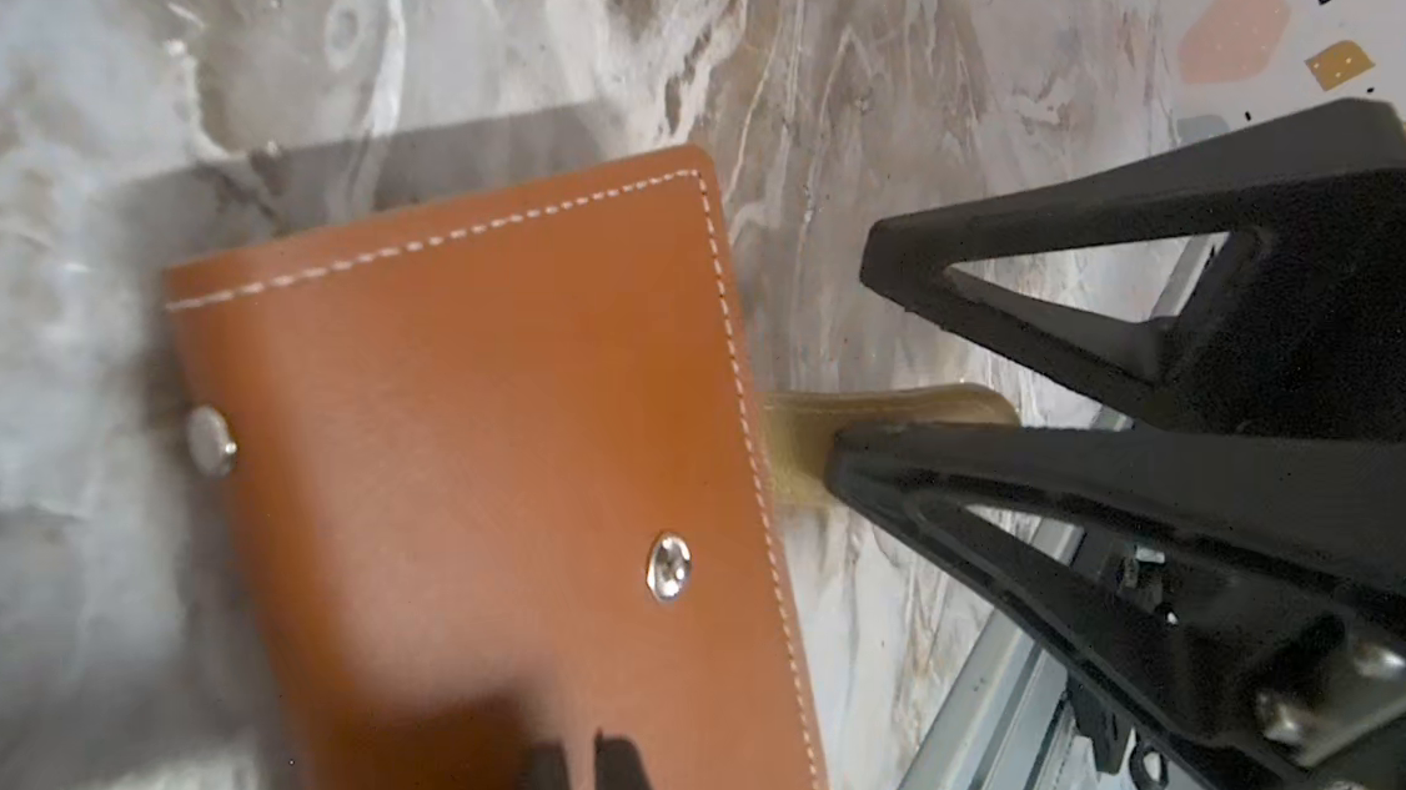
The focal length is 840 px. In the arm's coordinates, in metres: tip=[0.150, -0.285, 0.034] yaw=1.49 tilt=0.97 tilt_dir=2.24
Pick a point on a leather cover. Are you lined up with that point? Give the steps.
Leather cover: at (473, 372)
Where the gripper would land if lowered vertically: (459, 740)
Offset right in the image ≈ -0.013 m
Offset up in the image ≈ 0.044 m
Image right, in the arm's axes = (cos(yaw), sin(yaw)) = (cos(1.49), sin(1.49)) = (0.081, 0.997)
Image up, in the arm's axes = (-sin(yaw), cos(yaw)) = (-0.997, 0.081)
Move = offset right × image right + offset up × image up = -0.013 × (0.081, 0.997) + 0.044 × (-0.997, 0.081) = (-0.045, -0.009) m
Goal = tip + move = (0.150, -0.285) + (-0.045, -0.009) = (0.105, -0.294) m
Distance to move = √((-0.045)² + (-0.009)²) = 0.046 m
Lined up (within 0.02 m)? 0.046 ≥ 0.02, so no
